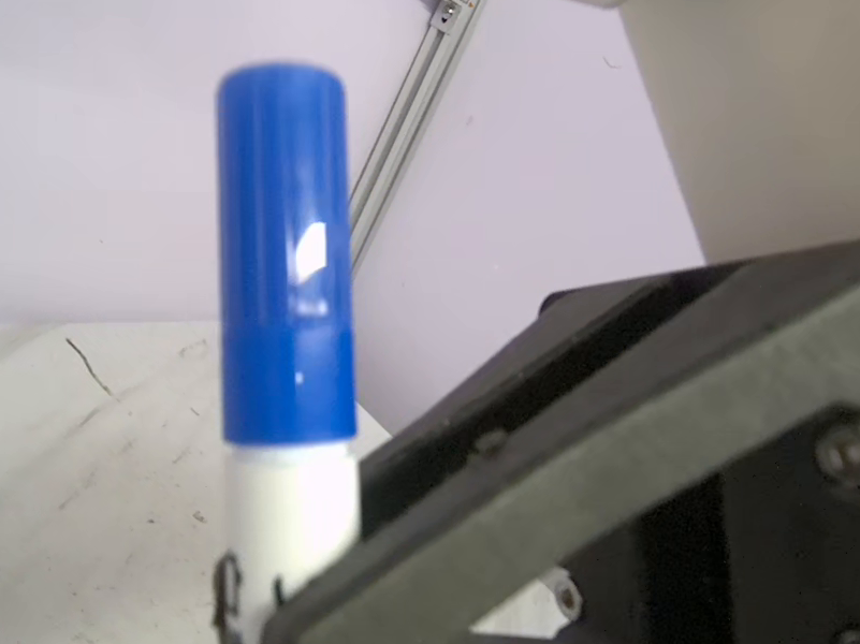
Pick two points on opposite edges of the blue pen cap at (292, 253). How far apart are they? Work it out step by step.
Real span ≈ 1.3 cm
Edge pixels: (221, 256), (350, 252)
Span in the image = √((350 - 221)² + (256 - 252)²) = 129 px
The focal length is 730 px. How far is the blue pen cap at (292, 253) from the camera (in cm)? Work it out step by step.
Distance from the camera = focal length × real span / span in the image = 730 × 1.3 / 129 = 7.4 cm
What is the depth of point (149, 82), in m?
0.544
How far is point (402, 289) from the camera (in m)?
0.797
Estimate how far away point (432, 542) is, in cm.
6.7
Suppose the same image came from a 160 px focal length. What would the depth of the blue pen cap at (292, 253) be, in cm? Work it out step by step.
Distance from the camera = focal length × real span / span in the image = 160 × 1.3 / 129 = 1.6 cm
